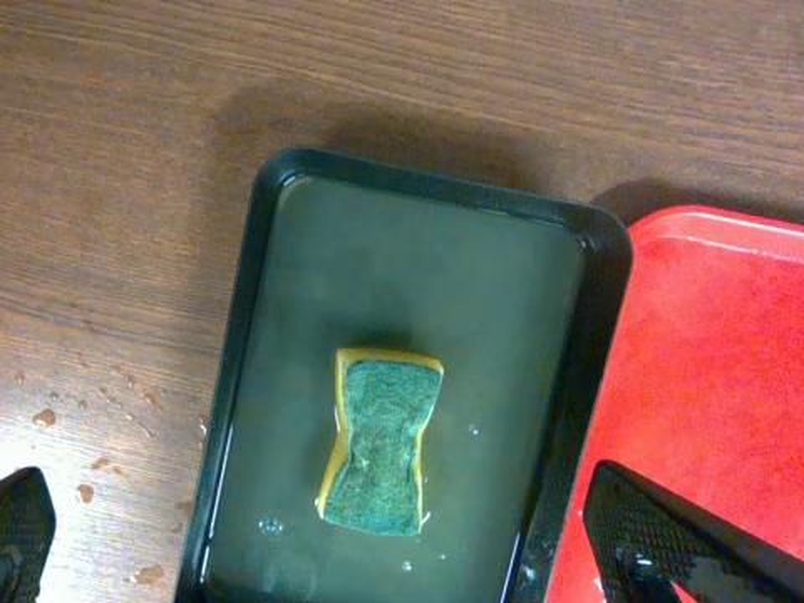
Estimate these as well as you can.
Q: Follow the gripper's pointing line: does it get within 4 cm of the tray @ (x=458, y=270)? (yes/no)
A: No.
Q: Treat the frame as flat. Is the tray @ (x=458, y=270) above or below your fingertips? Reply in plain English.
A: In the frame, the tray @ (x=458, y=270) is above the fingertips.
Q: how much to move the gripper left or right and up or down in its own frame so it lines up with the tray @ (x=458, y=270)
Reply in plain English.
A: To line the gripper up with the tray @ (x=458, y=270) in its own frame, it should move 7.5 cm to the right and 4.5 cm down.
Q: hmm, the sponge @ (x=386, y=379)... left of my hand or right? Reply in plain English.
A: In the photo, the sponge @ (x=386, y=379) is found to the right of the gripper.
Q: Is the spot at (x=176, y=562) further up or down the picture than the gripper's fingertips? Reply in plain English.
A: In the picture, the spot at (x=176, y=562) appears further down.
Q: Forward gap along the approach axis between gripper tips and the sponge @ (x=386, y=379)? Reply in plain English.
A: The forward distance from the fingertips along the tool axis to the sponge @ (x=386, y=379) is 16.6 cm.
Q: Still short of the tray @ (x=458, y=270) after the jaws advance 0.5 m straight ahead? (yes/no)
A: No.
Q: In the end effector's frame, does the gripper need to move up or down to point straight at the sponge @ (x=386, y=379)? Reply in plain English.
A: In the gripper's frame, pointing straight at the sponge @ (x=386, y=379) requires the gripper to move down.
